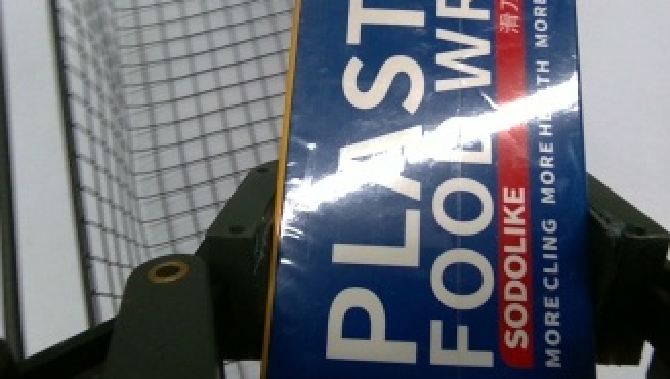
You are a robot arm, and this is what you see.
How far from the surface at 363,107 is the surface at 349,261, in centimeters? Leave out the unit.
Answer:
2.7
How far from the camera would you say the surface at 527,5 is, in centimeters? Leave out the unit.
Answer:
8.1
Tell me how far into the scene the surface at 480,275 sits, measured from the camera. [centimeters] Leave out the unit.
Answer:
7.0
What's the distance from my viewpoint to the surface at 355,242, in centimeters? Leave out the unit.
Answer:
7.3
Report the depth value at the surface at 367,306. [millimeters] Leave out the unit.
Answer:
70
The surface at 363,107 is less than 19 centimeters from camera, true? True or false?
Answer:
True
